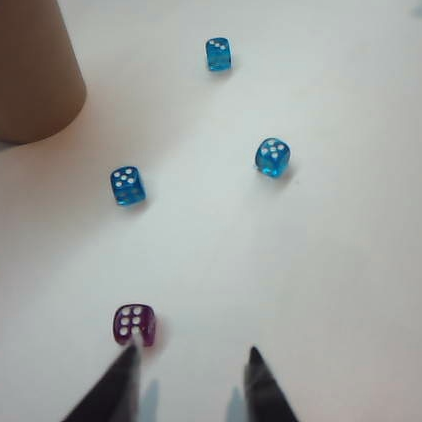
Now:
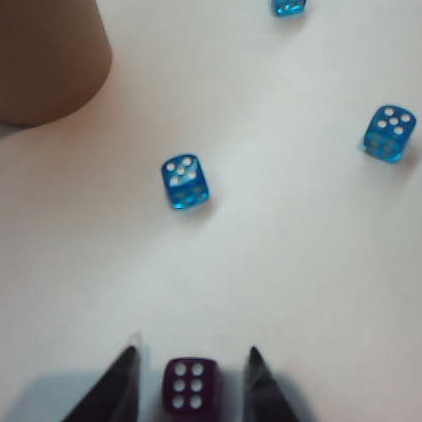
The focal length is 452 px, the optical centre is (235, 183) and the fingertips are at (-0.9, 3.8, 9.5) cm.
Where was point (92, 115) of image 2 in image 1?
[68, 137]
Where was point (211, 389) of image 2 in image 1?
[146, 323]
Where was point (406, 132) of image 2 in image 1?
[279, 157]
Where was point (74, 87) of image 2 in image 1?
[53, 115]
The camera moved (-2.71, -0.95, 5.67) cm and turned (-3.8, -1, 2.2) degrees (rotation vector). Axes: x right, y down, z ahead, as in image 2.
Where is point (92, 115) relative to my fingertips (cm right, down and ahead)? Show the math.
Match in image 1: (68, 137)
Lens distortion: small
Corrected for the turn = (68, 137) rotated by (3.8, 1, -2.2) degrees = (73, 113)
Shift in x = 73 - 92 = -19 px
Pixels from centre = 73 - 235 = -162 px
Depth = (focal length * move right - pixels from centre * move ahead) / shift = (452 * (-2.71) - (-162) * 5.67) / (-19) = (-1224.92 - (-918.54)) / (-19) = -306.38 / (-19) = 16.1 cm
Right of the camera = (x - centre x) * depth / focal length = (92 - 235) * 16.1 / 452 = -5.1 cm
Down from the camera = (y - centre y) * depth / focal length = (115 - 183) * 16.1 / 452 = -2.4 cm
Offset = (right, down, depth) - fingertips = (-5.1, -2.4, 16.1) - (-0.9, 3.8, 9.5) = (-4.2, -6.2, 6.6) cm
Would closing now pinch that exact spot? no
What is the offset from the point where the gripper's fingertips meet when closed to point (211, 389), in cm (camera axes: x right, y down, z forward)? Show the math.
Match in image 1: (146, 323)
Lens distortion: small
Corrected for the turn = (146, 323) rotated by (3.8, 1, -2.2) degrees = (160, 293)
Shift in y = 293 - 389 = -96 px
Pixels from centre = 293 - 183 = 110 px
Depth = (focal length * move down - pixels from centre * move ahead) / shift = (452 * (-0.95) - 110 * 5.67) / (-96) = (-429.4 - 623.7) / (-96) = -1053.1 / (-96) = 11.0 cm
Right of the camera = (x - centre x) * depth / focal length = (211 - 235) * 11.0 / 452 = -0.6 cm
Down from the camera = (y - centre y) * depth / focal length = (389 - 183) * 11.0 / 452 = 5.0 cm
Offset = (right, down, depth) - fingertips = (-0.6, 5.0, 11.0) - (-0.9, 3.8, 9.5) = (0.3, 1.2, 1.5) cm
Would closing now pinch that exact spot? maybe
